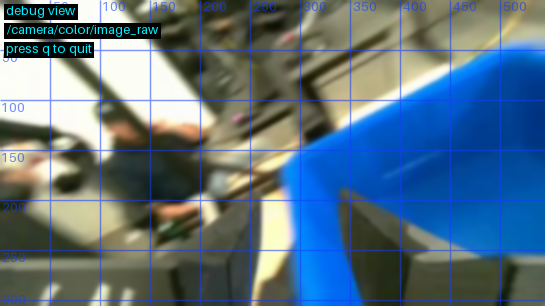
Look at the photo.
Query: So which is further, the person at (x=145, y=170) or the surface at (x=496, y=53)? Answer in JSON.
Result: {"result": "person at (x=145, y=170)"}
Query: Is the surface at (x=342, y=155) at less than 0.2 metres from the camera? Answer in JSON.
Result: {"result": false}
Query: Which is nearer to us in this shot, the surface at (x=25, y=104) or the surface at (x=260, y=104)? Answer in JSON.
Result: {"result": "surface at (x=260, y=104)"}
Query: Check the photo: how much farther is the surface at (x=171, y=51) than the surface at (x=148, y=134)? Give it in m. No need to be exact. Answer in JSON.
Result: {"result_m": 2.7}
